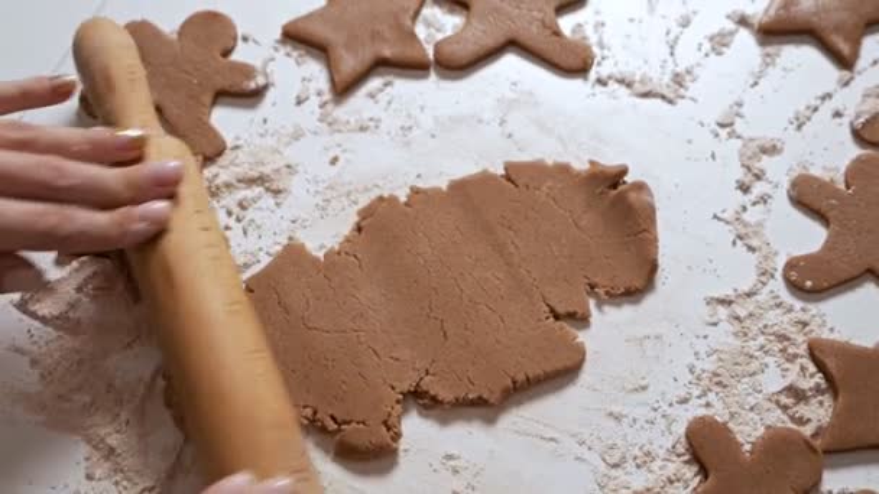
The true width of the brown dough scrap located at (453, 295) is 11.7 cm.
The distance of the gingerbread man dough cutout located at (194, 75) from the brown dough scrap located at (453, 295) is about 20.7 cm.
From the image, the width of the gingerbread man dough cutout located at (194, 75) is estimated at 7.8 cm.
